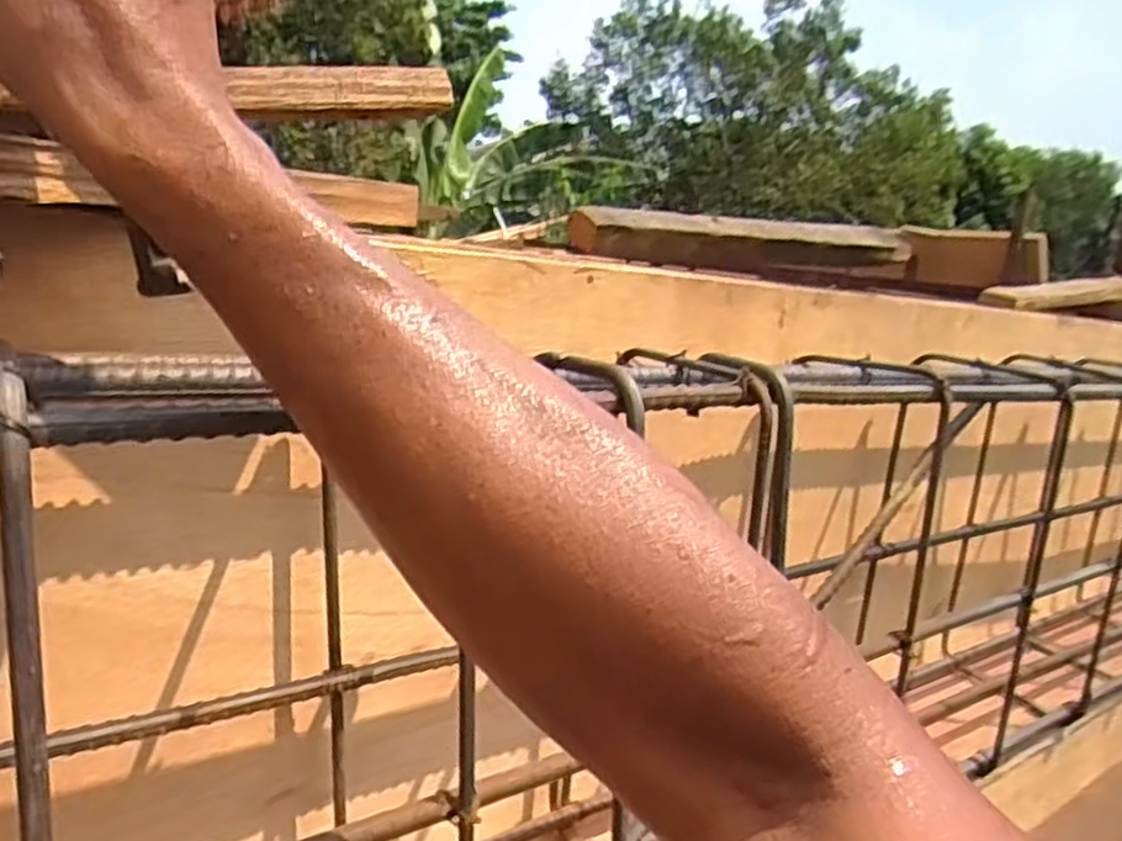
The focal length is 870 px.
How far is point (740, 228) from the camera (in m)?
0.673
